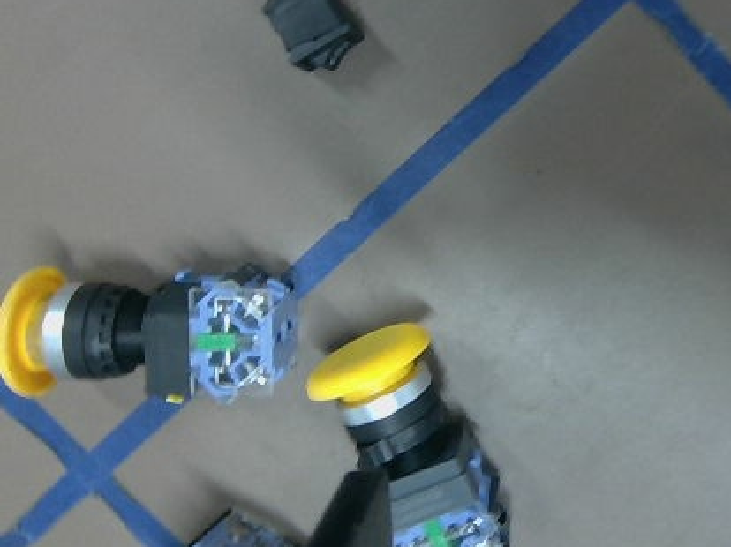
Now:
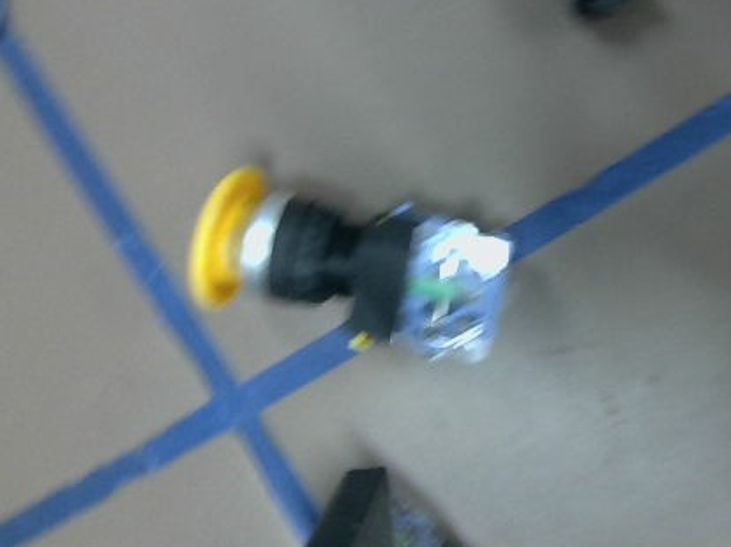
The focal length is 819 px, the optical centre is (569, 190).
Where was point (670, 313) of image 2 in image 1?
[449, 311]
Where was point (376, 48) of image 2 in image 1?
[139, 134]
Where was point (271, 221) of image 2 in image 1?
[61, 312]
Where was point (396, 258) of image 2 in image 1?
[178, 320]
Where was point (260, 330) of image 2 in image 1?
[95, 401]
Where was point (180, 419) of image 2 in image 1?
[43, 491]
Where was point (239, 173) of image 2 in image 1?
[26, 277]
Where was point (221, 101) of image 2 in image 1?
[12, 208]
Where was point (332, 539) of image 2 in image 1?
on the gripper
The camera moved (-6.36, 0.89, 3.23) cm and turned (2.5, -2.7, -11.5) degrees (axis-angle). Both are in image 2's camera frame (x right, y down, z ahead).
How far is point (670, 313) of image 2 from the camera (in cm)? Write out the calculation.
Match in image 1: (449, 311)
Lens distortion: small
With the camera's turn undone = (449, 311) rotated by (-2.5, 2.7, 11.5) degrees = (462, 324)
Parallax in x = 462 - 670 = -208 px
Pixels from centre = 462 - 569 = -107 px
Depth = (focal length * move right - pixels from centre * move ahead) / parallax = (819 * (-6.36) - (-107) * 3.23) / (-208) = (-5208.84 - (-345.61)) / (-208) = -4863.23 / (-208) = 23.4 cm
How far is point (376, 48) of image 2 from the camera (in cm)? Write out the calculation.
Match in image 1: (139, 134)
Lens distortion: small
With the camera's turn undone = (139, 134) rotated by (-2.5, 2.7, 11.5) degrees = (204, 92)
Parallax in x = 204 - 376 = -172 px
Pixels from centre = 204 - 569 = -365 px
Depth = (focal length * move right - pixels from centre * move ahead) / parallax = (819 * (-6.36) - (-365) * 3.23) / (-172) = (-5208.84 - (-1178.95)) / (-172) = -4029.89 / (-172) = 23.4 cm
